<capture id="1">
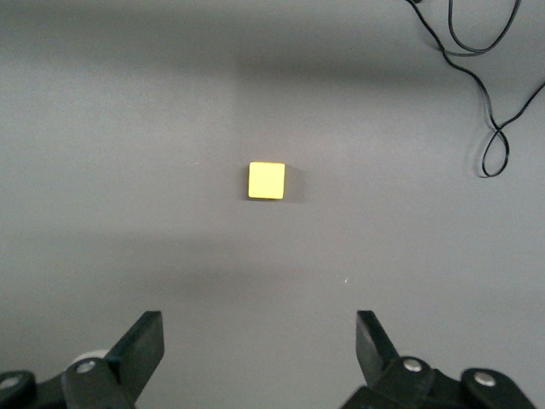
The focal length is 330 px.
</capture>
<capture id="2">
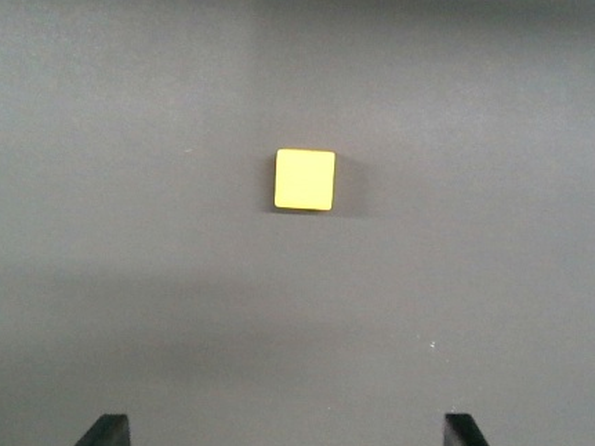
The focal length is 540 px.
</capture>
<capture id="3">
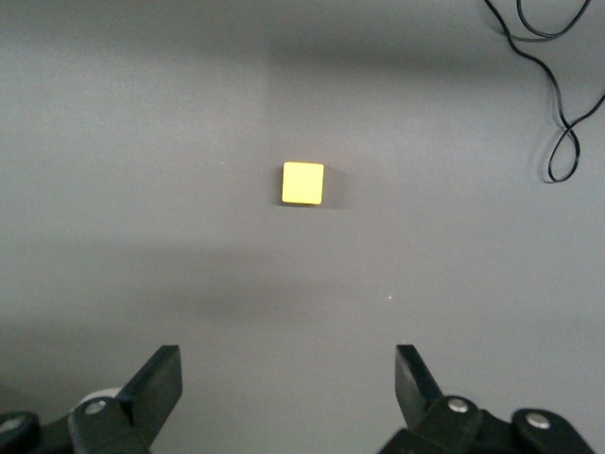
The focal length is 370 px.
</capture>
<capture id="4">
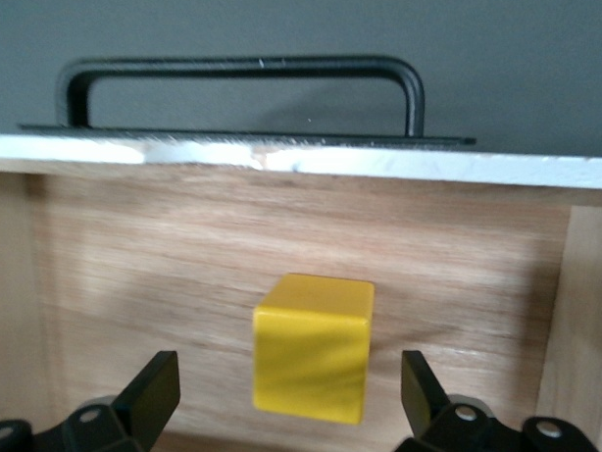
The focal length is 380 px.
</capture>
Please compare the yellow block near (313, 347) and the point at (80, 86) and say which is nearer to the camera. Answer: yellow block near (313, 347)
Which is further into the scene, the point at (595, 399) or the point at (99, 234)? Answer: point at (99, 234)
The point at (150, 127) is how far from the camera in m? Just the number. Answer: 0.319
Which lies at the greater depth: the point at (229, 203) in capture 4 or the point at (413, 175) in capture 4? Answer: point at (229, 203) in capture 4
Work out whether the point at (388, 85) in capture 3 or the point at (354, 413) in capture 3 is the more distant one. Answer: point at (354, 413) in capture 3
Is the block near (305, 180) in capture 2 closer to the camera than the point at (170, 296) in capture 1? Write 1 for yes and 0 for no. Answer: 1
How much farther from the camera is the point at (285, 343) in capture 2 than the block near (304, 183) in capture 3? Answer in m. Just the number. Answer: 0.074
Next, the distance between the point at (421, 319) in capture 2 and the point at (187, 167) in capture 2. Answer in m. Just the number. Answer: 0.278
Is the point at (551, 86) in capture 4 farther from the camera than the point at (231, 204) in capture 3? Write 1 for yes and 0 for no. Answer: 0
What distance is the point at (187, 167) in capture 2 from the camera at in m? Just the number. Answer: 0.526
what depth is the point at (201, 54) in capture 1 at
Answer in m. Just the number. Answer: 0.504
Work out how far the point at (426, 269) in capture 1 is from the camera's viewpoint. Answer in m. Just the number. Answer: 0.542
